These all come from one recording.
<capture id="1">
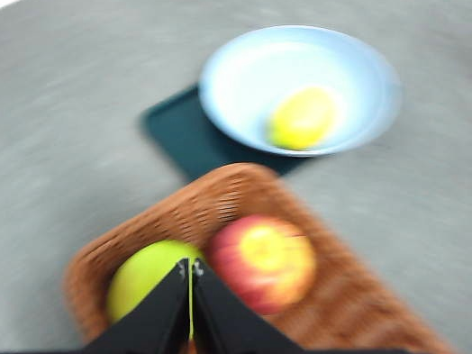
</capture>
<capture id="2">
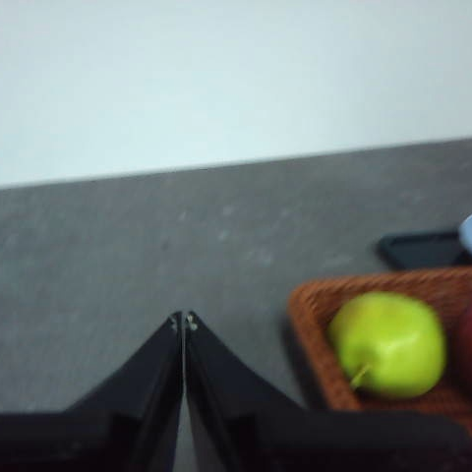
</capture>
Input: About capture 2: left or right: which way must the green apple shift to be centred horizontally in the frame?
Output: left
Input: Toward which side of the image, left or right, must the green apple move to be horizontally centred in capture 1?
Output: right
